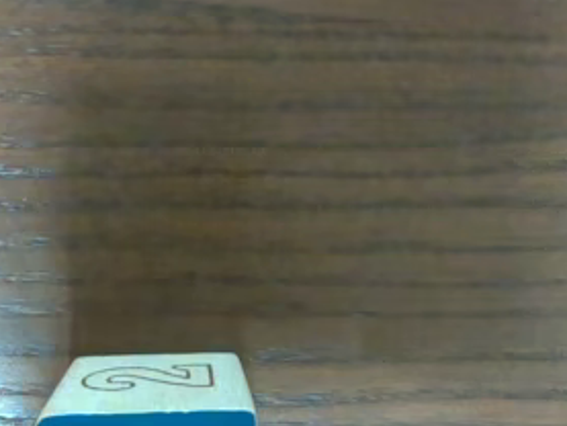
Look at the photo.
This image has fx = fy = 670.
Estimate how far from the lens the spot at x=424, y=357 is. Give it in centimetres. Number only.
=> 12.2
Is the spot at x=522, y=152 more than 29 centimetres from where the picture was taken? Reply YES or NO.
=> NO
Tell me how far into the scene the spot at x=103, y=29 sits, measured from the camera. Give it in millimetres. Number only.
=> 112
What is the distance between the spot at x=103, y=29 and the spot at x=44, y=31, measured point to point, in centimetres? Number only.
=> 1.0
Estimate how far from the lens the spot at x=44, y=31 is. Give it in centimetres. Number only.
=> 11.1
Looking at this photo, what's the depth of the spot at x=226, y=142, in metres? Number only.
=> 0.116
